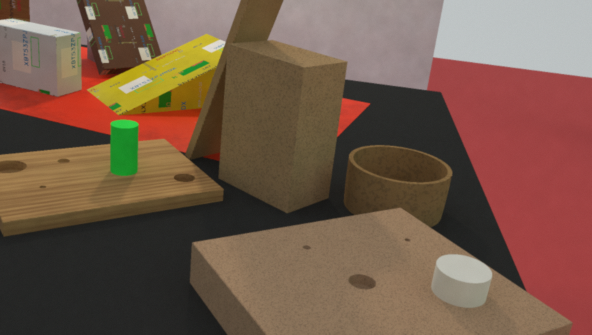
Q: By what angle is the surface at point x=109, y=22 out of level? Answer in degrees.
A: 52
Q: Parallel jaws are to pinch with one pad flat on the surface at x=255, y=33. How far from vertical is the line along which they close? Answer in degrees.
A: 68
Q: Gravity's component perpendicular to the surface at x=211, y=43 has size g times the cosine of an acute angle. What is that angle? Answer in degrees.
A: 22
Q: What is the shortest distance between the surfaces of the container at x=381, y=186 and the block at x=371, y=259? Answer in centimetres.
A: 2.2
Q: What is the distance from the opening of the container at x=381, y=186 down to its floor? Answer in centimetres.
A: 4.2
